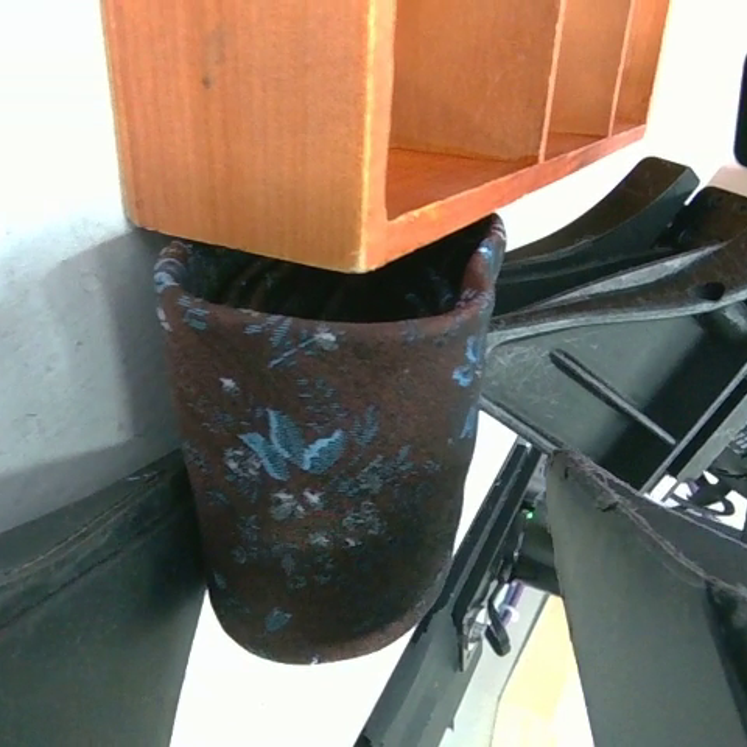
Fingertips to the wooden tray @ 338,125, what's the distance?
Roughly 77 millimeters.

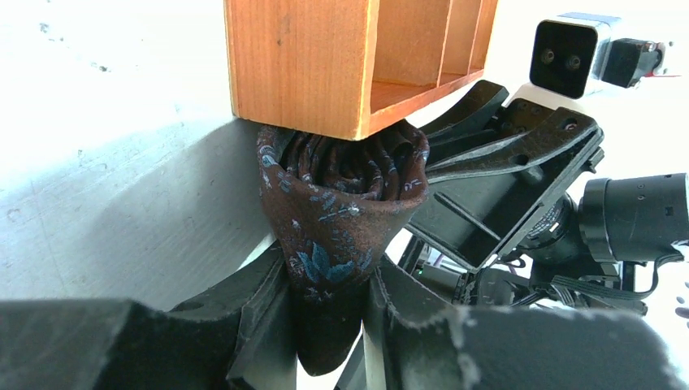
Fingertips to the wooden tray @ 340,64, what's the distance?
Roughly 76 millimeters.

